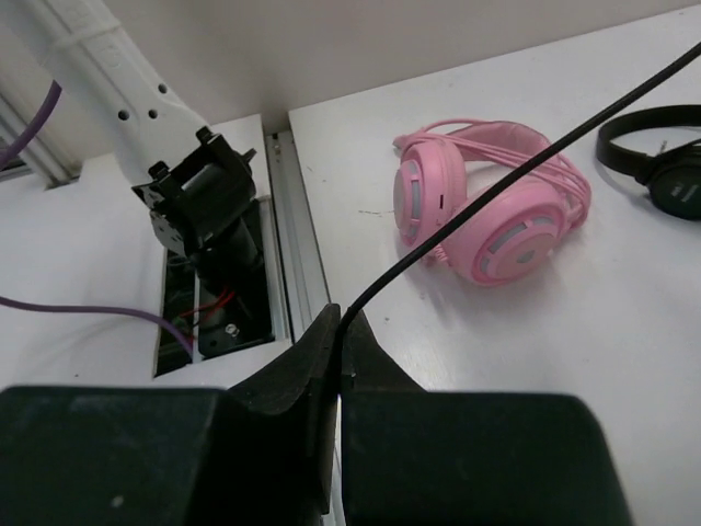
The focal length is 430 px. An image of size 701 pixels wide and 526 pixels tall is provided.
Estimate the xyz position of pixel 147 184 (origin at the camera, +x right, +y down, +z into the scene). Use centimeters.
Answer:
(-15.7, -5.6, 31.6)

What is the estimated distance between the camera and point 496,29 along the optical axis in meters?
0.629

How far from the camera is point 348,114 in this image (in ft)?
2.015

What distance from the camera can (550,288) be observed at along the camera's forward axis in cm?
38.1

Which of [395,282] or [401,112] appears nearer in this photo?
[395,282]

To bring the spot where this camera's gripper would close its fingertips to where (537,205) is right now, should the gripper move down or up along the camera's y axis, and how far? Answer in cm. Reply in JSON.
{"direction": "up", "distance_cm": 6.0}

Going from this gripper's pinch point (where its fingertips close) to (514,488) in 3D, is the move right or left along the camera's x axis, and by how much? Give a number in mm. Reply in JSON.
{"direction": "right", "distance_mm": 16}

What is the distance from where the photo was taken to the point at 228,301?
42.1cm

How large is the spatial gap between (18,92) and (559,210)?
0.627 m

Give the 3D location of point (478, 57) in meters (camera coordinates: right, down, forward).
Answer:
(0.181, -0.310, 0.655)

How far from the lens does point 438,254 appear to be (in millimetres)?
350

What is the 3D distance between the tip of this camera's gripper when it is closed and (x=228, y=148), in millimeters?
241

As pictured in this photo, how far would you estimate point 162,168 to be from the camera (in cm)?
31.0

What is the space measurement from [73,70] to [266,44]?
351mm

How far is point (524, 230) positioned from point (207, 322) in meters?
0.294

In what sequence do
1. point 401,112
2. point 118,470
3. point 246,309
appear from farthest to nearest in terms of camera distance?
point 401,112
point 246,309
point 118,470

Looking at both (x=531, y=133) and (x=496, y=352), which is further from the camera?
(x=531, y=133)

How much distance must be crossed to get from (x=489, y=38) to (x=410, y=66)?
12.4 cm

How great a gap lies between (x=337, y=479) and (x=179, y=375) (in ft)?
1.199

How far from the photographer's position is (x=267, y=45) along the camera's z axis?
576 millimetres

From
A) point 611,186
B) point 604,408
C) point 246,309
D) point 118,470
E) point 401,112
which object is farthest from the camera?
point 401,112

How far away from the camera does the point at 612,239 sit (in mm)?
405

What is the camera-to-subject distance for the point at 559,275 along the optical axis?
388 millimetres

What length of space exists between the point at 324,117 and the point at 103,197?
1.055ft

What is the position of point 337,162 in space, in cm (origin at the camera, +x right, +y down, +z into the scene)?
(-2.8, -12.3, 54.7)

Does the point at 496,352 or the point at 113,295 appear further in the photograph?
the point at 113,295

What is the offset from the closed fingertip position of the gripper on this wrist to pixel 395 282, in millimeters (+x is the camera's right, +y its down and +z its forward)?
(40, 2, 263)
